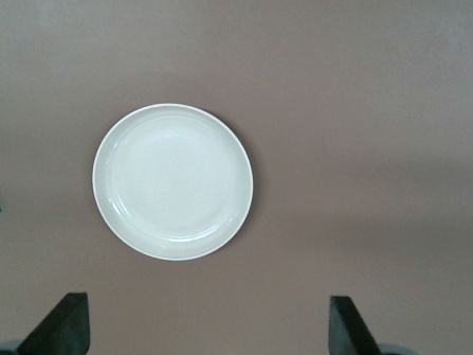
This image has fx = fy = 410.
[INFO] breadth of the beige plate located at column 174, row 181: 200 mm
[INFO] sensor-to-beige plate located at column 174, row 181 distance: 523 mm
